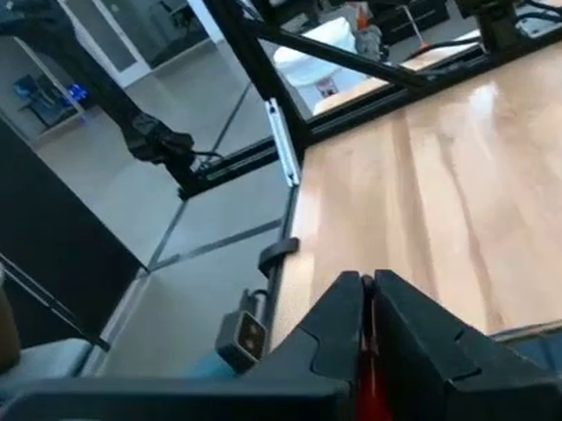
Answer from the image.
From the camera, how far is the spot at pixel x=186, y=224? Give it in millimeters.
Close to 2867mm.

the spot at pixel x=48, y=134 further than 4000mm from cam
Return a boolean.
True

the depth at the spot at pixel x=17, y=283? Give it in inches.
Looks like 78.8in.

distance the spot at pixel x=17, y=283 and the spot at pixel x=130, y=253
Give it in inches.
My estimate is 27.1in.

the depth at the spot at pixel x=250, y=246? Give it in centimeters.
Roughly 225.8cm.

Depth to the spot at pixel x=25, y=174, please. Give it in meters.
Approximately 2.210m.

